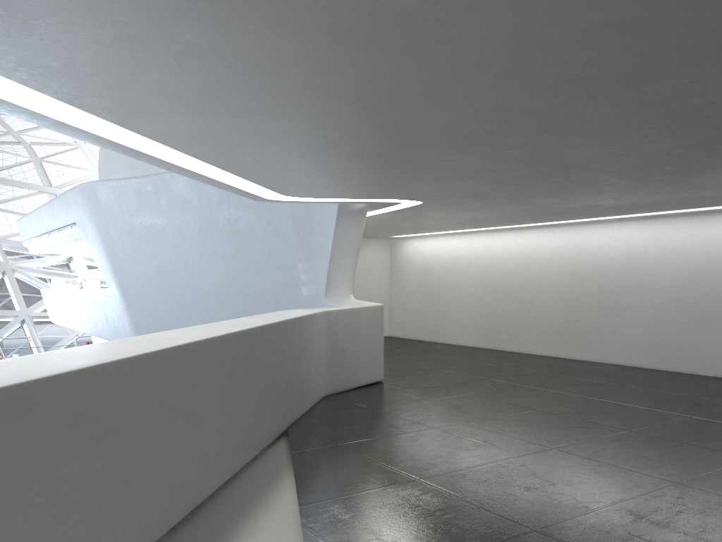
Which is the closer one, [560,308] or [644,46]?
[644,46]

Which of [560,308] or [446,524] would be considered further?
[560,308]

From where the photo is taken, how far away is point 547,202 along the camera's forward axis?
12.9 meters

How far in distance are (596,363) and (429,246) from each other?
783 centimetres

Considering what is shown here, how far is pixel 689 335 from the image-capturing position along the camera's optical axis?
1505cm

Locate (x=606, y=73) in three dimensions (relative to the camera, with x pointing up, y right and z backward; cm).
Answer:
(155, 192, -490)

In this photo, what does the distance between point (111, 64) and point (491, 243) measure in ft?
55.9

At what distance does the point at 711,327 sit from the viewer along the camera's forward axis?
1464 centimetres

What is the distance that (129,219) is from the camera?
70.3 ft

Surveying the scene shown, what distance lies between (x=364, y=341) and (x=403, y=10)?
10.1 m

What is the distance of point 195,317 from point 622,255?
12.8 m

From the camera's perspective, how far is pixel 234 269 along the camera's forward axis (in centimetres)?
1905

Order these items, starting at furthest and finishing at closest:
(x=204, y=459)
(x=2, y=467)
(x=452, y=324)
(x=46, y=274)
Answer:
(x=46, y=274), (x=452, y=324), (x=204, y=459), (x=2, y=467)

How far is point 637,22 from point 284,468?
6289 mm

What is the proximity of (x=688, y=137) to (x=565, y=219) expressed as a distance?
934cm

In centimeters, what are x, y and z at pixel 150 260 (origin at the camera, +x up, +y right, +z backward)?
(34, -703, -2089)

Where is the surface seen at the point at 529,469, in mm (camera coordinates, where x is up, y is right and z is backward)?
(-2387, 2031, -7521)

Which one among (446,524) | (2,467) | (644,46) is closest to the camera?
(2,467)

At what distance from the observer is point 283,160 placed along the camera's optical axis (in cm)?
787

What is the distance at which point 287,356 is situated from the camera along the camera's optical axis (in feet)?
31.5

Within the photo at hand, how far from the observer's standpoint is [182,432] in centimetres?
603

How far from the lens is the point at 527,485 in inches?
273

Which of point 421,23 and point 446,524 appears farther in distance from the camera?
point 446,524
